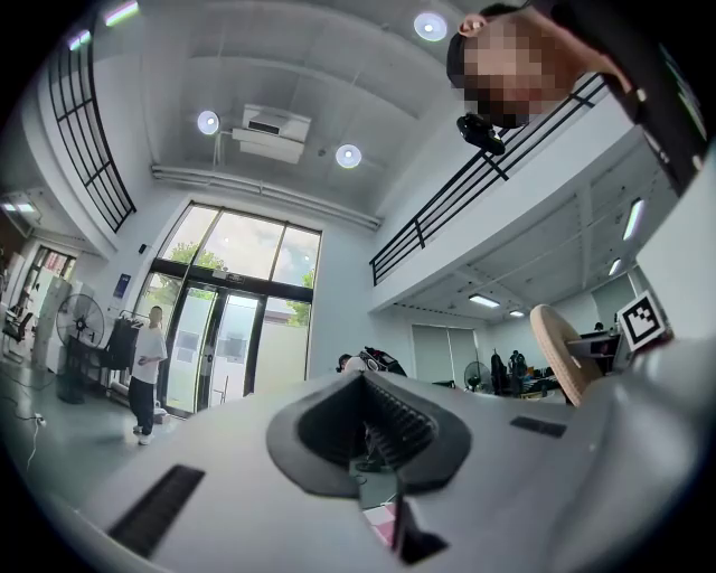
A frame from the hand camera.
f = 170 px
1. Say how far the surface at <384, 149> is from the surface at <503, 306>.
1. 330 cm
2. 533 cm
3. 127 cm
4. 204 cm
2
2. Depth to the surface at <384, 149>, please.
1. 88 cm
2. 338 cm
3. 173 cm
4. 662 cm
2
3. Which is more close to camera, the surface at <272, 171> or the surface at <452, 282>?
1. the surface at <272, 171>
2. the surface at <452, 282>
2
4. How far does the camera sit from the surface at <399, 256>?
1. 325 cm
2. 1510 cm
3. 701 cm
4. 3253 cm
1
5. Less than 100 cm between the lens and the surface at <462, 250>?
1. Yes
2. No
2
